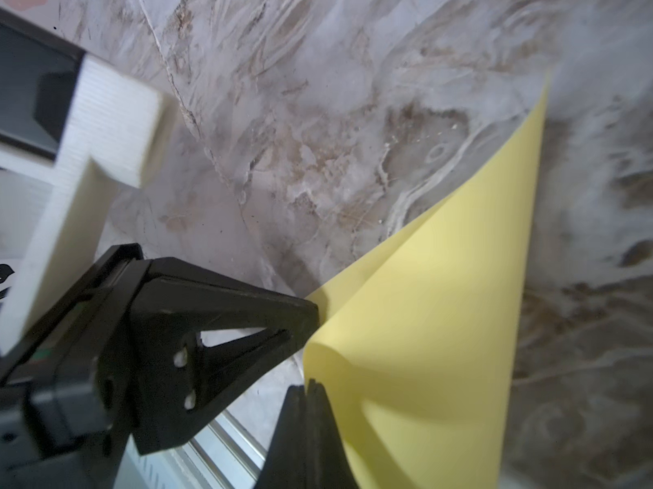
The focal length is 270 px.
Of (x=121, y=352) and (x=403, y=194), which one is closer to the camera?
(x=121, y=352)

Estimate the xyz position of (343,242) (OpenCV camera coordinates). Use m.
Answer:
(0.008, -0.001, 0.137)

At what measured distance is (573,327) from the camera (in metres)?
0.10

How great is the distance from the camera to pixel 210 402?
0.12m

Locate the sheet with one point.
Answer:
(442,322)

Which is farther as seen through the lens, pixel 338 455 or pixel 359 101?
pixel 359 101

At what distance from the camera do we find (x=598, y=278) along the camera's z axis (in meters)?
0.09

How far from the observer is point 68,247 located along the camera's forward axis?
0.272 feet

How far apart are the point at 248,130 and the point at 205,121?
47 millimetres

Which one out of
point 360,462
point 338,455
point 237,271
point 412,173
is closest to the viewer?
point 338,455

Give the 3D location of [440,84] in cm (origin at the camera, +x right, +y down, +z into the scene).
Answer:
(4.5, -6.0, 11.3)

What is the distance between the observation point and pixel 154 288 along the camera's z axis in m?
0.10

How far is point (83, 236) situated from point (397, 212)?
0.12 m

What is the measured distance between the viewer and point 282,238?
157 mm

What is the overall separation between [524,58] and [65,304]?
179mm

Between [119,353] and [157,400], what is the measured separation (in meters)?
0.03

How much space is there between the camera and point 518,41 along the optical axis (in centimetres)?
10.1

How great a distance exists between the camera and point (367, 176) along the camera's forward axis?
0.427ft
